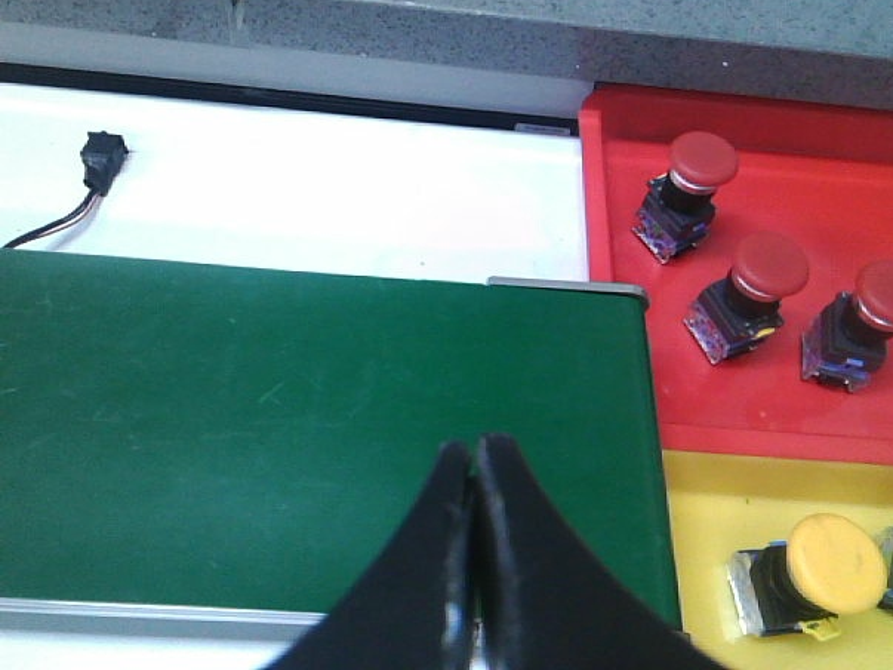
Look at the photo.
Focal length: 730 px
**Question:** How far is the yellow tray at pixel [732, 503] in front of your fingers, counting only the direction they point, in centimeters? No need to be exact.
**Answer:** 21 cm

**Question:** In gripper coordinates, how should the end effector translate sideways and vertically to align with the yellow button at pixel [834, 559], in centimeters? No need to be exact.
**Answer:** 14 cm to the right and 12 cm down

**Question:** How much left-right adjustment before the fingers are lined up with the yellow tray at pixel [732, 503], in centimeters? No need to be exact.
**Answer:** 13 cm to the right

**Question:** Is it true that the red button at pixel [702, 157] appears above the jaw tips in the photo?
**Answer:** yes

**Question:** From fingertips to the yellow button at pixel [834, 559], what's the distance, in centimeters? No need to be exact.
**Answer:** 23 cm

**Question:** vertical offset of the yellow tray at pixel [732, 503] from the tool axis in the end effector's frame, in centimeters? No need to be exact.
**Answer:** 16 cm down

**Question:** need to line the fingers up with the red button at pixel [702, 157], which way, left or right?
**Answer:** right

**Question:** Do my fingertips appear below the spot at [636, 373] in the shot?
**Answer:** yes

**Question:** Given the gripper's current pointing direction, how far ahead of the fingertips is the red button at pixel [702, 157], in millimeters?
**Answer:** 298 mm

